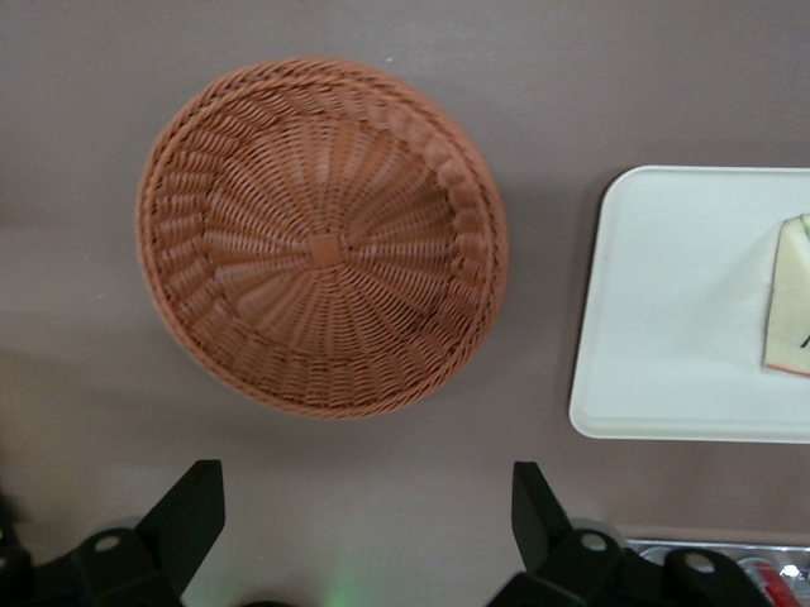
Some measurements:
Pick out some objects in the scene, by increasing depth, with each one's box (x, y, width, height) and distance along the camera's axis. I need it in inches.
- brown wicker basket: [137, 59, 371, 360]; 16.5 in
- white rectangular tray: [570, 166, 240, 277]; 17.8 in

